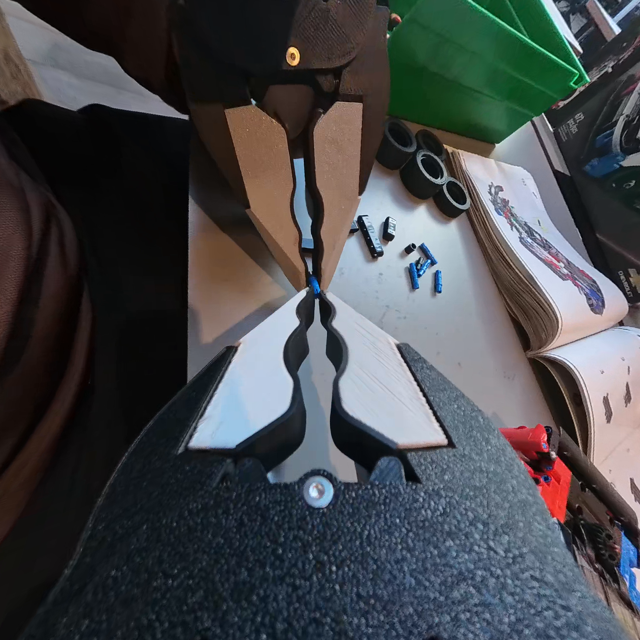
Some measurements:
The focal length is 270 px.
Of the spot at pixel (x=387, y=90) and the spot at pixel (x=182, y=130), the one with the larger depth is the spot at pixel (x=182, y=130).
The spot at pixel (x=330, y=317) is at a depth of 12.0 centimeters.
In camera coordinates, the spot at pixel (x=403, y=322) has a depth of 22.0 centimeters.
